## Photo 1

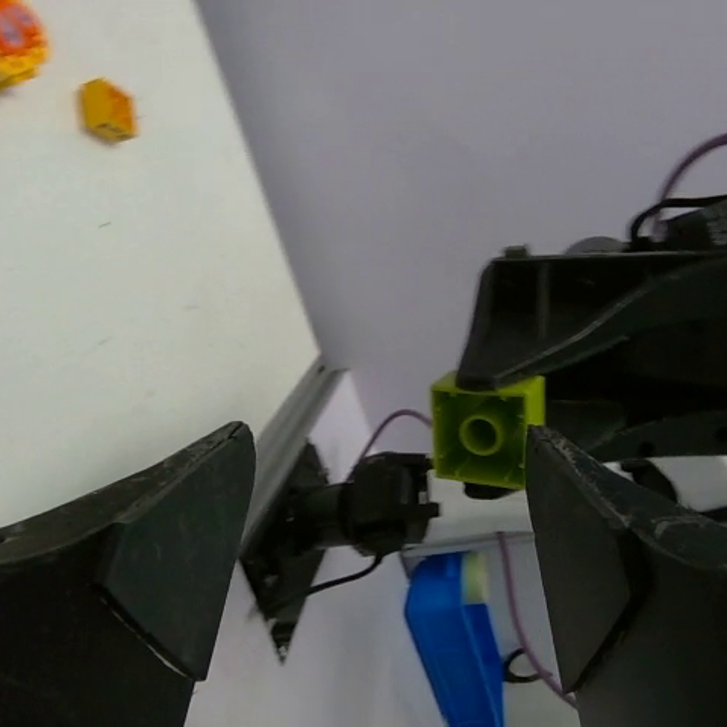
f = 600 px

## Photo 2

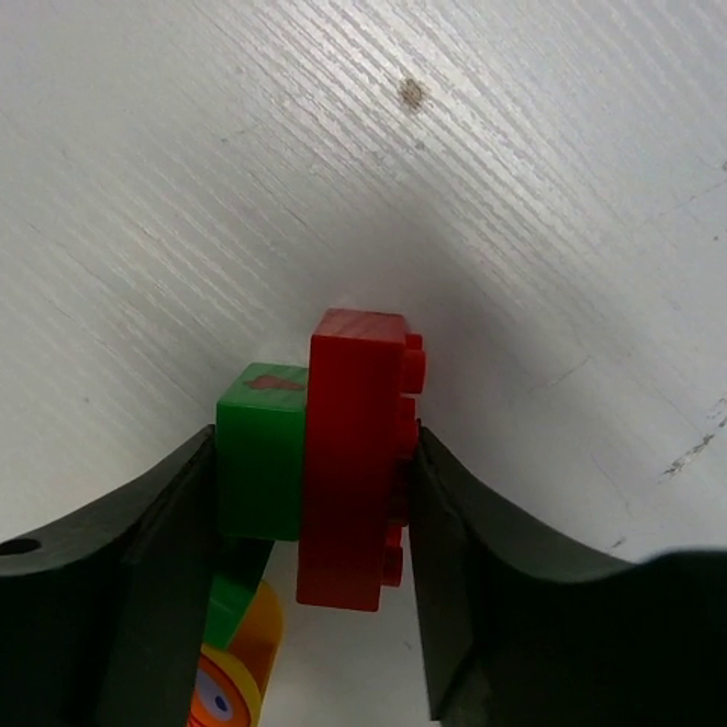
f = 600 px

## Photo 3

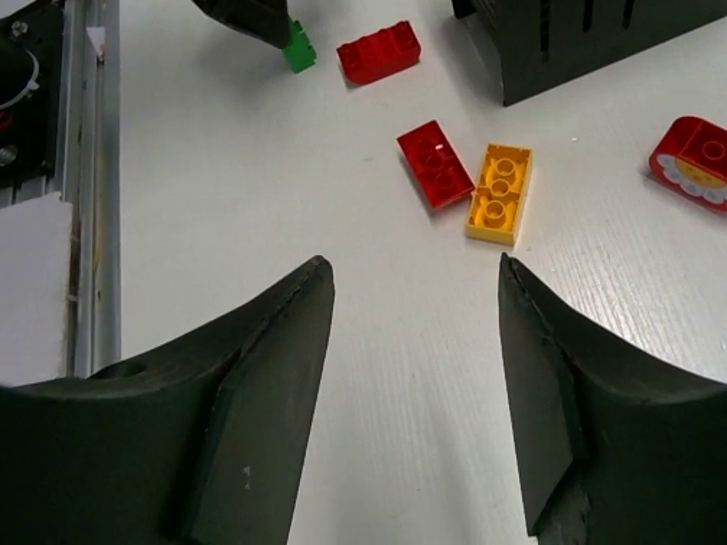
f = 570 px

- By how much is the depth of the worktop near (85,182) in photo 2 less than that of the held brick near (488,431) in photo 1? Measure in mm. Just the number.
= 54
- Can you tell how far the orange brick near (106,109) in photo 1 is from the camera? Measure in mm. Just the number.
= 418
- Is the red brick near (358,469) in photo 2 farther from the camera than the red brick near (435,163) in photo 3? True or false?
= false
